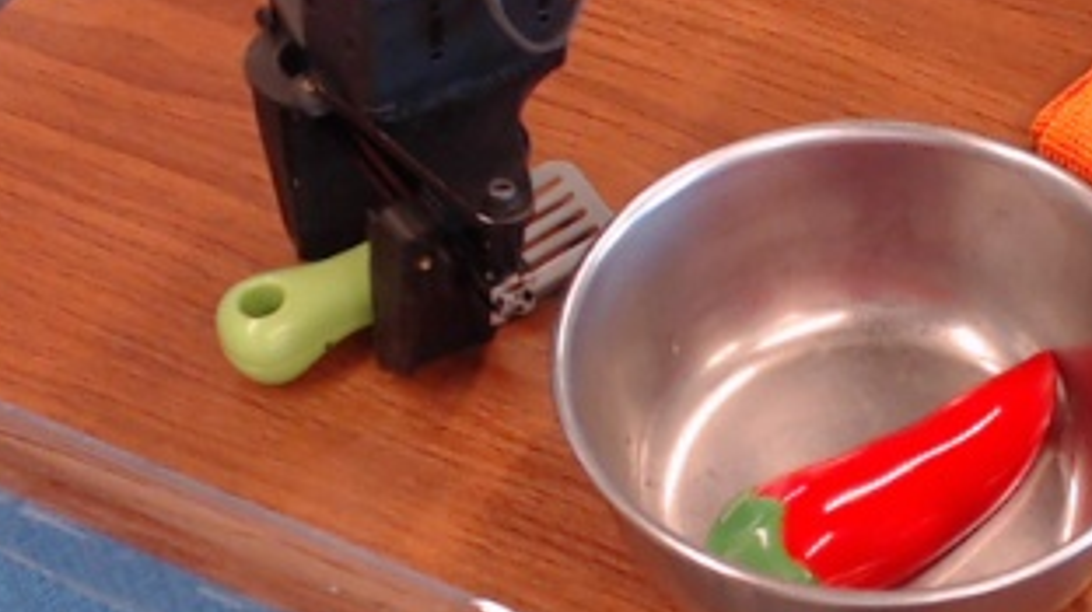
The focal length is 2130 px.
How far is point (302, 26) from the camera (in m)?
0.433
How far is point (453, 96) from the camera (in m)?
0.422
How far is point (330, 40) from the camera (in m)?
0.414
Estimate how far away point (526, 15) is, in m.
0.422
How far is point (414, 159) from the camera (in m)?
0.408
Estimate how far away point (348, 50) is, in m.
0.408
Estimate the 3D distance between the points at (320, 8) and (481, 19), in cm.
3.1
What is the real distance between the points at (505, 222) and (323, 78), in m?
0.054
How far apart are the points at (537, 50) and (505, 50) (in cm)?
0.8
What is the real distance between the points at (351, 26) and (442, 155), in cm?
3.0
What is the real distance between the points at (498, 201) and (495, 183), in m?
0.005
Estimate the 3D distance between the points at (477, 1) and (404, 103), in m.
0.025
